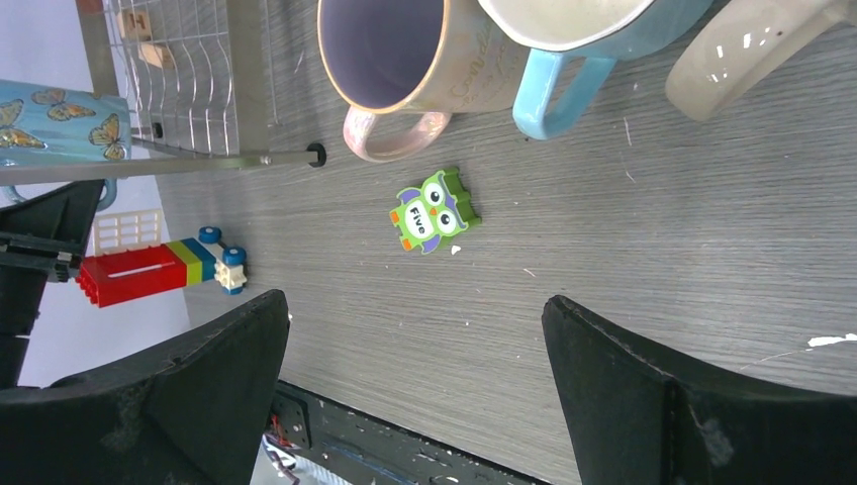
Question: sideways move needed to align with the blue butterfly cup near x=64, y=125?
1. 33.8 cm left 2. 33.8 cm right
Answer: 1

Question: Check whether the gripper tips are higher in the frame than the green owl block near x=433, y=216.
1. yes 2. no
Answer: 2

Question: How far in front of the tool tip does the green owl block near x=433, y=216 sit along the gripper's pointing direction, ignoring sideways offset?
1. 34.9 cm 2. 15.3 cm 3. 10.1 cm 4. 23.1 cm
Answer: 2

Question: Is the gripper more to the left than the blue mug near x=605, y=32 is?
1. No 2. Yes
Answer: 2

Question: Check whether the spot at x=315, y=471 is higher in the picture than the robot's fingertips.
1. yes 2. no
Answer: 2

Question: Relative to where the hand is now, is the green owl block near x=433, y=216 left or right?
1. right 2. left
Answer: 1

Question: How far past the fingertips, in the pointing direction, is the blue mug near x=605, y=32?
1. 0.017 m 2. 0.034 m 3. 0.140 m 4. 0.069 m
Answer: 4

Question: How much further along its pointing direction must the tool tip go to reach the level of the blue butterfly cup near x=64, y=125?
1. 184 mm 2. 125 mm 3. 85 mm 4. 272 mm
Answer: 4

